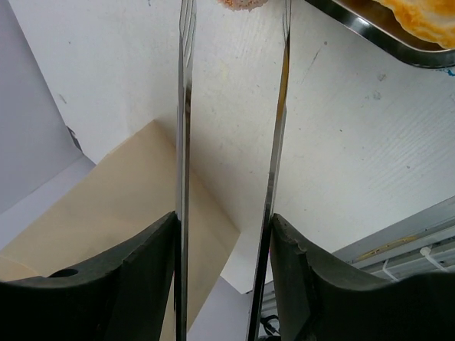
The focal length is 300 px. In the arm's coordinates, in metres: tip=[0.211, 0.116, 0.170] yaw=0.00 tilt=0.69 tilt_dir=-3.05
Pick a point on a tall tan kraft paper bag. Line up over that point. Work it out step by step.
Tall tan kraft paper bag: pixel (128, 191)
Where the gripper would land: (364, 76)
Offset right in the picture: about -0.186 m
Offset up in the picture: about -0.173 m
Picture right, in the arm's axes = (cos(yaw), sin(yaw)) = (cos(0.00), sin(0.00)) = (1.000, 0.000)
Picture up, in the arm's axes = (-sin(yaw), cos(yaw)) = (0.000, 1.000)
Move = offset right * picture right + offset up * picture up = -0.186 * (1.000, 0.000) + (-0.173) * (0.000, 1.000) = (-0.186, -0.173) m
Target = tip + move = (0.211, 0.116) + (-0.186, -0.173) = (0.025, -0.057) m
Distance to move = sqrt((-0.186)^2 + (-0.173)^2) = 0.254 m
Already lined up (within 0.02 m)? 0.254 >= 0.02, so no
